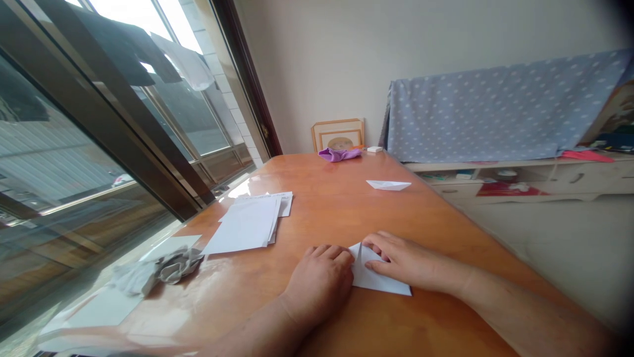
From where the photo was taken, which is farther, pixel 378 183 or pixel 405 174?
pixel 405 174

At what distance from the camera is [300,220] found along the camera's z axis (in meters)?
0.44

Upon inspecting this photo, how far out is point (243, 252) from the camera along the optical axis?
0.36 m

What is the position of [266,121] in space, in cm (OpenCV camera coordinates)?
(-41.6, -65.7, 126.0)

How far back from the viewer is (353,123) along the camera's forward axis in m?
1.44

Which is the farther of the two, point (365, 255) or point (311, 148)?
point (311, 148)

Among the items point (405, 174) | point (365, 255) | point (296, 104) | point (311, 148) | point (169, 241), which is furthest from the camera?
point (311, 148)

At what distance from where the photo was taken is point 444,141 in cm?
126.5

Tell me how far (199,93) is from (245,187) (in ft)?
6.33

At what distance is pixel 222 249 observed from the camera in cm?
37.2

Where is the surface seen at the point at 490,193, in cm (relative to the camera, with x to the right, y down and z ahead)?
(155.9, 12.3, 144.0)

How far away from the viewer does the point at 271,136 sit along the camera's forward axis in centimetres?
133.0

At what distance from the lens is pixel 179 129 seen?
6.789 ft

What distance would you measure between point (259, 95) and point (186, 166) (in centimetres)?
91.2

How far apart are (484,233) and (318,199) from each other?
417 millimetres

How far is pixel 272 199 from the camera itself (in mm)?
558

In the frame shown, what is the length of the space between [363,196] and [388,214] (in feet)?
0.40

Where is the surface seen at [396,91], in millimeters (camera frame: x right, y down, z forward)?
(509, -793, 1037)

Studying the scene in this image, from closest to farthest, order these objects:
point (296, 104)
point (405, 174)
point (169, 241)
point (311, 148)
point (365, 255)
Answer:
point (365, 255) → point (169, 241) → point (405, 174) → point (296, 104) → point (311, 148)

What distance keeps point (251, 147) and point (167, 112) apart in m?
1.48

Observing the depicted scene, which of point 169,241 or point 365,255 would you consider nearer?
point 365,255

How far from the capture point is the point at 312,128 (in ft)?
4.88

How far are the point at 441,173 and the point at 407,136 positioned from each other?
0.59 meters
